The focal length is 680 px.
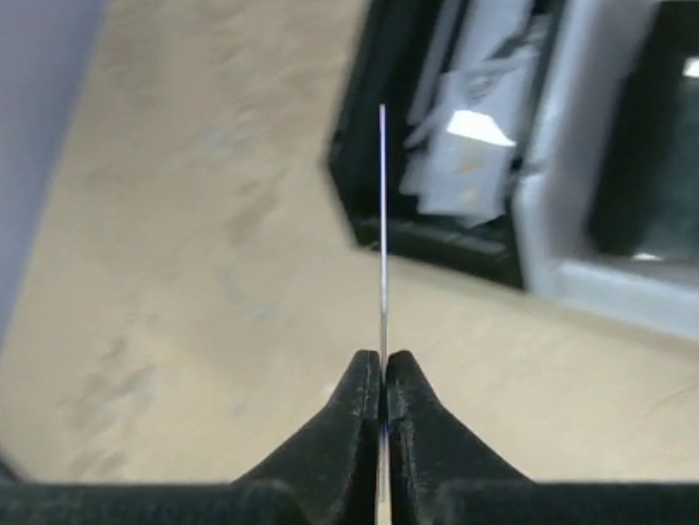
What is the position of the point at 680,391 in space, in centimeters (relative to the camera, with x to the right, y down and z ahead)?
(16.5, 6.4, 32.3)

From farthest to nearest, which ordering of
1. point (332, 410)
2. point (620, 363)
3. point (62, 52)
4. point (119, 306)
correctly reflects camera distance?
point (62, 52) > point (119, 306) > point (620, 363) > point (332, 410)

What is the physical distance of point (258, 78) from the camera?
21.23 inches

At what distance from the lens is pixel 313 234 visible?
1.581 feet

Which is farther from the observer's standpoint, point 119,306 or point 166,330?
point 119,306

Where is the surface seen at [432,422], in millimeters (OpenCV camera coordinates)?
(12, 24, 100)

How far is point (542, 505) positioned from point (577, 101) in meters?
0.304

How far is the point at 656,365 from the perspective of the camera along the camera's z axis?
0.332 metres

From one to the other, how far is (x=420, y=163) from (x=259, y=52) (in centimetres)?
20.1

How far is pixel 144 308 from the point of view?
0.582 metres

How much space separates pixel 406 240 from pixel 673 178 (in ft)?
0.466

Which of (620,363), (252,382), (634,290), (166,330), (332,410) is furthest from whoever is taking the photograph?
(166,330)

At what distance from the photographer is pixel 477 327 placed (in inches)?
15.56

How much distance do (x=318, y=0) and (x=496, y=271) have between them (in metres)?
0.275

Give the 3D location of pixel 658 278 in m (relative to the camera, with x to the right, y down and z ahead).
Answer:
(0.149, 0.008, 0.318)

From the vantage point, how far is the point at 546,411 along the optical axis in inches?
14.28

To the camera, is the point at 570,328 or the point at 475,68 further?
the point at 475,68

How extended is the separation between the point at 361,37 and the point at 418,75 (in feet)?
0.167

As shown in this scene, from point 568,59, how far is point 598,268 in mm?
97

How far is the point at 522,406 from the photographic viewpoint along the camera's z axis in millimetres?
371

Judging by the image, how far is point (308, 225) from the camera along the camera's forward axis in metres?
0.485

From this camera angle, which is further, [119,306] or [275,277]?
[119,306]

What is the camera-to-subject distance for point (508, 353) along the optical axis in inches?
14.99
